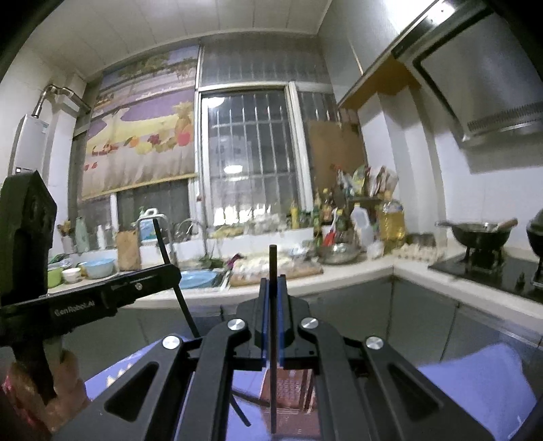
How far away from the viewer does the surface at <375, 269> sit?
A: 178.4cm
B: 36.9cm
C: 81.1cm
C: 81.1cm
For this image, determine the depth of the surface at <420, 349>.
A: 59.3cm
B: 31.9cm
A: 59.3cm
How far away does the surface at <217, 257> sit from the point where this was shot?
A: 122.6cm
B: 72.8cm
A: 122.6cm
